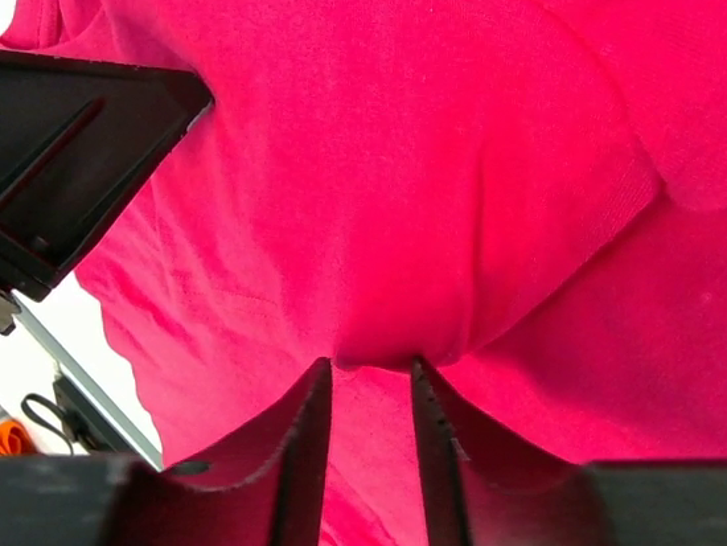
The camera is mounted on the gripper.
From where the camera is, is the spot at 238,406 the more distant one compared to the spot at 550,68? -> Yes
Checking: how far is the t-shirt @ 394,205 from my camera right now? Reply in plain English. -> Close to 6 inches.
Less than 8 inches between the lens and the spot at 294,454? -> Yes
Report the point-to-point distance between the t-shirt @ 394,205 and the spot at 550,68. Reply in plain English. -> Close to 2 inches.
